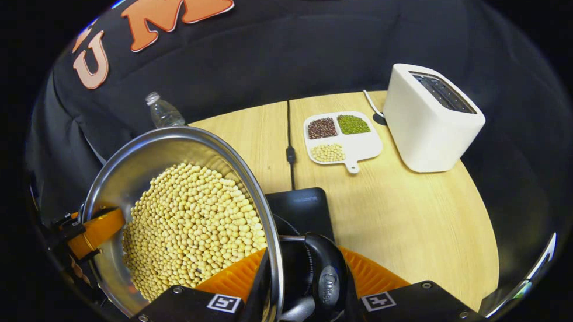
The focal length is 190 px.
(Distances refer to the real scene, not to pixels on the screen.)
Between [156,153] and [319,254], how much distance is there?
0.710 ft

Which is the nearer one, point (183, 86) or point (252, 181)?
point (252, 181)

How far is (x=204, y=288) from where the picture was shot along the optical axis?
0.238 ft

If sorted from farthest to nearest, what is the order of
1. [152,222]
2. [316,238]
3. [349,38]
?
[349,38]
[152,222]
[316,238]

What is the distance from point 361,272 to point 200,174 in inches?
7.73

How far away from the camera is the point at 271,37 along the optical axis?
359 mm

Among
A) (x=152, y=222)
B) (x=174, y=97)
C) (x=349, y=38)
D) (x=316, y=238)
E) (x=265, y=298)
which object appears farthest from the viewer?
(x=174, y=97)

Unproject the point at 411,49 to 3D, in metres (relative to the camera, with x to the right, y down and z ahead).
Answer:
(0.356, -0.384, 0.357)

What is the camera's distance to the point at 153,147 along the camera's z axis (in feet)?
0.596

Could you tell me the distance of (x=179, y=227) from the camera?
17.5cm

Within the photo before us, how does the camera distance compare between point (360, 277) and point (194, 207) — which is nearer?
point (360, 277)

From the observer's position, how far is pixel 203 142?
0.166m

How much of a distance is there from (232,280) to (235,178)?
0.117 m

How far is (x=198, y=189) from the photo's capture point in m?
0.196

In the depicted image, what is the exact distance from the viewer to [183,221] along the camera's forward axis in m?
0.178

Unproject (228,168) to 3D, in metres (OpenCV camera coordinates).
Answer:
(-0.059, 0.009, 0.182)

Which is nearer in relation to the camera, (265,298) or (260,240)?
(265,298)

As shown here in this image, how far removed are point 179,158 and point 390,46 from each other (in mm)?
573

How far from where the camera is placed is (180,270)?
5.92 inches

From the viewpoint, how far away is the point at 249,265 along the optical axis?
106mm

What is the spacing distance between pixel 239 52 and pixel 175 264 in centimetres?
51.3

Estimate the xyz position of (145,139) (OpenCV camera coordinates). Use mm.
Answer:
(-170, -31, 175)

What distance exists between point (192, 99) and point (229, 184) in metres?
0.478
